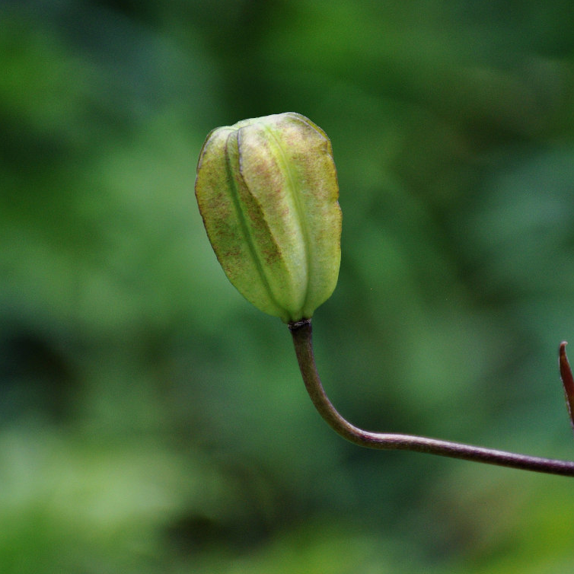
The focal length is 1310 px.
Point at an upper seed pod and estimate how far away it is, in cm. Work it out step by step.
Pixel: (272, 211)
Endpoints: (253, 119), (294, 320)
Apparent size = √((294 − 253)² + (320 − 119)²) = 205 px
Real size ≈ 3.4 cm
Depth = focal length × real size / apparent size = 1310 × 3.4 / 205 = 21.7 cm
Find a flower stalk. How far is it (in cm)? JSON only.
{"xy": [456, 447], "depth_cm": 21.1}
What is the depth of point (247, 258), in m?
0.221
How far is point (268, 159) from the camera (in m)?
0.216
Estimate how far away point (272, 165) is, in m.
0.216
